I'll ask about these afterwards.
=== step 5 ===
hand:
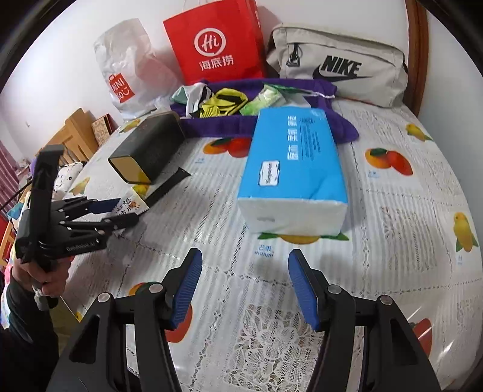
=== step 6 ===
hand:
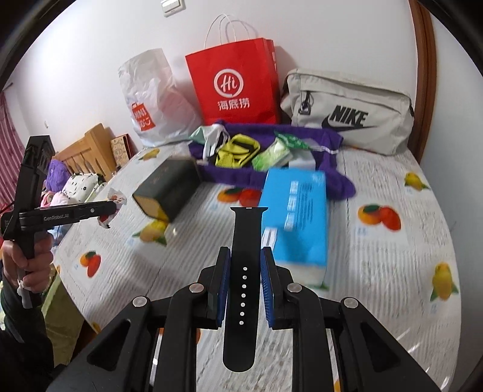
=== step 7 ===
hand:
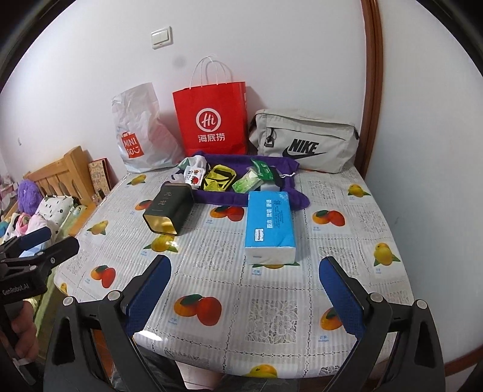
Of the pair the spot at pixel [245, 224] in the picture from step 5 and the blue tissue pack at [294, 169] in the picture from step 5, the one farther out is the spot at pixel [245, 224] in the picture from step 5.
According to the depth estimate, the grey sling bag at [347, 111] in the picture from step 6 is 13 inches from the camera.
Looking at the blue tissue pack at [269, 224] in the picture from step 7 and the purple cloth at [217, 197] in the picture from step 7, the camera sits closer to the blue tissue pack.
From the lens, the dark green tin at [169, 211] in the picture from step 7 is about 15 inches away.
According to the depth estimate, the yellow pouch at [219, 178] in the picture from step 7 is 21 inches from the camera.
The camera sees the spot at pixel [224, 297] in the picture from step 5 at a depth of 6 inches.
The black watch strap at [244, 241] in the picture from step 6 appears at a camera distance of 5 inches.
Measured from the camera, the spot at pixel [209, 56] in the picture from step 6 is 15 inches away.
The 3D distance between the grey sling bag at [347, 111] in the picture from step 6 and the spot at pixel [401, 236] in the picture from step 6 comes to 12 inches.
